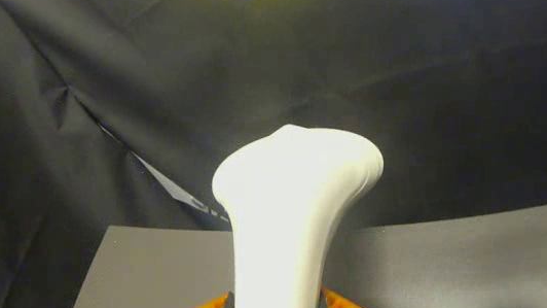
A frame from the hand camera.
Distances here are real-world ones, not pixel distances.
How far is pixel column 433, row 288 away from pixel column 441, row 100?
478 mm
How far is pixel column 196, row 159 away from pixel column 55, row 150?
394 mm
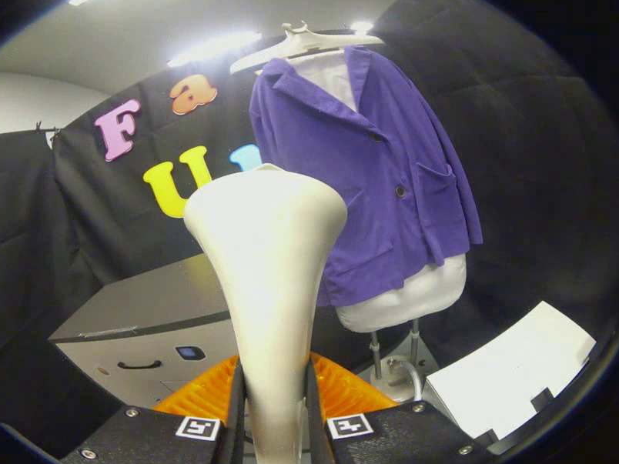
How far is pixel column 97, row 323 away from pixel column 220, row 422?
486 mm
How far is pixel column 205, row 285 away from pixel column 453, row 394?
646 mm
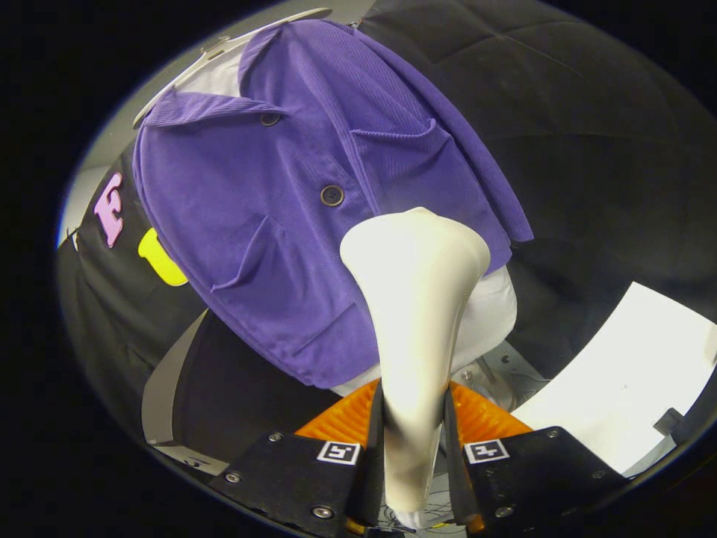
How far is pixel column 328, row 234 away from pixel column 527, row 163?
661 mm
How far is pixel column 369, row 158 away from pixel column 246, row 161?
128 mm
